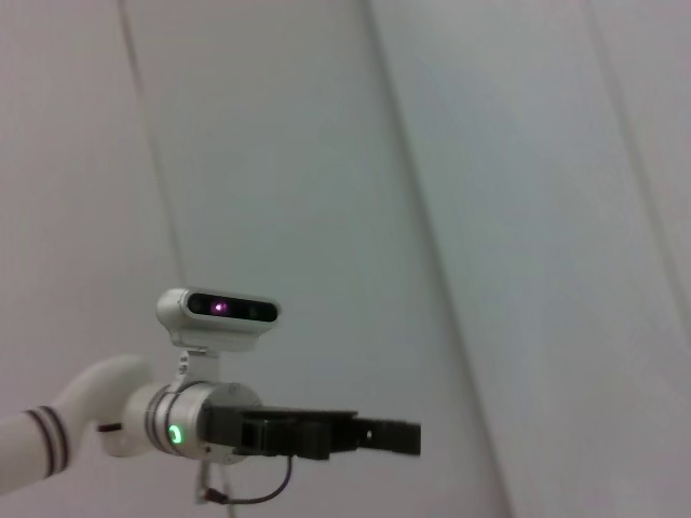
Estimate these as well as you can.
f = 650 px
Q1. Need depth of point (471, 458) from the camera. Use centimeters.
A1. About 95 centimeters.

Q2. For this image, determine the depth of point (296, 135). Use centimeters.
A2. About 96 centimeters.

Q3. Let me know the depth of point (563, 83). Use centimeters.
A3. About 63 centimeters.

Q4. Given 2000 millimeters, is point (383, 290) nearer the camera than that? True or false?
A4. True.

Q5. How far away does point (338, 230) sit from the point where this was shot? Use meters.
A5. About 0.96 meters.

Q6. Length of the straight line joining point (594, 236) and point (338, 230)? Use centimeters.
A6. About 41 centimeters.

